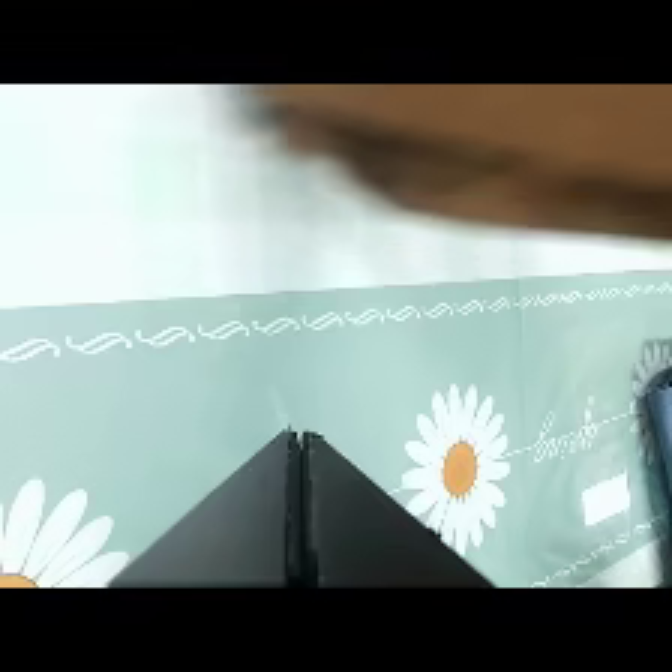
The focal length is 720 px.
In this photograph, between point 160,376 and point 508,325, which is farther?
point 508,325

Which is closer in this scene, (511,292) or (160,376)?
(160,376)

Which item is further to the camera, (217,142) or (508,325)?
(508,325)

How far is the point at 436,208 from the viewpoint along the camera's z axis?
48.2 centimetres

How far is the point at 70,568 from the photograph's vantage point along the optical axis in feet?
1.06

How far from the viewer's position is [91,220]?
32.8cm

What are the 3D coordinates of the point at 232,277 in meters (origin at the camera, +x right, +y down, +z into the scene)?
(-0.042, -0.037, 0.378)

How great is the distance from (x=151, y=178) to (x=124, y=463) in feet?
0.45

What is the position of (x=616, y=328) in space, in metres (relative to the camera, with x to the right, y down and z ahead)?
(0.268, -0.017, 0.637)

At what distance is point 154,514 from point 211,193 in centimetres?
16.3

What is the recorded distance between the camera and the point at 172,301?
355 mm

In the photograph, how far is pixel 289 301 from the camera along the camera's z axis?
1.320ft

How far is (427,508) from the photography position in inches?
18.78

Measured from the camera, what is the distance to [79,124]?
1.064ft

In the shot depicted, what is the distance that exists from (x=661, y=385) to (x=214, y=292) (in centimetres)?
50.4

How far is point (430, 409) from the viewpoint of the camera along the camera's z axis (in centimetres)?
47.9

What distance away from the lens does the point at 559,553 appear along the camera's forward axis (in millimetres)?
581

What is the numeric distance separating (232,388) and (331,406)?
7.1cm

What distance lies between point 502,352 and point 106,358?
0.31 metres

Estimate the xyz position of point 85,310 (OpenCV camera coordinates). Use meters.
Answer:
(-0.103, -0.017, 0.327)

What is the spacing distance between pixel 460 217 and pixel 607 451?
0.27 meters
